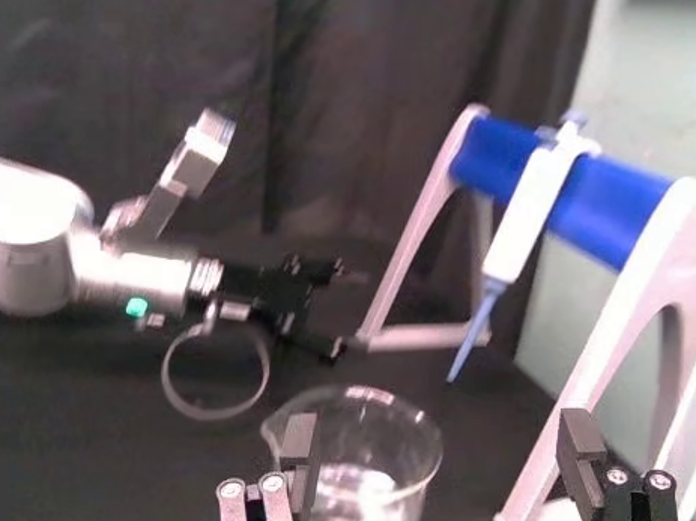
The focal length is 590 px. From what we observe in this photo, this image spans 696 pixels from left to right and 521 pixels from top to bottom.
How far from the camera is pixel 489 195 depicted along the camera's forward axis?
537mm

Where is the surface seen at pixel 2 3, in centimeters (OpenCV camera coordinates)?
(-41.6, -31.1, 73.4)

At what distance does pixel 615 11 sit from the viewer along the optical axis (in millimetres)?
875

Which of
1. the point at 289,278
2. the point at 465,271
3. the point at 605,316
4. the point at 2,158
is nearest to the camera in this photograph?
the point at 605,316

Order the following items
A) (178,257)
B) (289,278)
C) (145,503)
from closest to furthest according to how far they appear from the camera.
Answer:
1. (145,503)
2. (178,257)
3. (289,278)

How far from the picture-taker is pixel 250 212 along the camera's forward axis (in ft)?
3.05

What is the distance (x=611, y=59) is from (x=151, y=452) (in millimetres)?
843

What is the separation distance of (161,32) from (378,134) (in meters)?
0.35

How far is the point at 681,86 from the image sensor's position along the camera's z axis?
0.78 meters

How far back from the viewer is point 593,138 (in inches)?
36.60

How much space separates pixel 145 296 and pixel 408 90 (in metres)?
0.60

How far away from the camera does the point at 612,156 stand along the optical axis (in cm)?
89.6

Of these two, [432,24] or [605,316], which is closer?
[605,316]

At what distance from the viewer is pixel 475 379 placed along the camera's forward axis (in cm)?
64.1

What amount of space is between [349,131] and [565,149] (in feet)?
1.77

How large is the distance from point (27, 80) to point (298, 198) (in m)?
0.40

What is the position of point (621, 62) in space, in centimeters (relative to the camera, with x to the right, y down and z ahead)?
(42.3, -30.7, 87.2)

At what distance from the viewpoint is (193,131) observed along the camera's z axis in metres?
0.40

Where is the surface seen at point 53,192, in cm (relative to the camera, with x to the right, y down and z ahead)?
(-22.4, -5.2, 46.7)

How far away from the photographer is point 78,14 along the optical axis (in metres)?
0.76

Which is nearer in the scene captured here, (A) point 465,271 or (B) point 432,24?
(B) point 432,24

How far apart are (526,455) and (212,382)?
29.7 centimetres

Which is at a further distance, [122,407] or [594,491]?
[122,407]
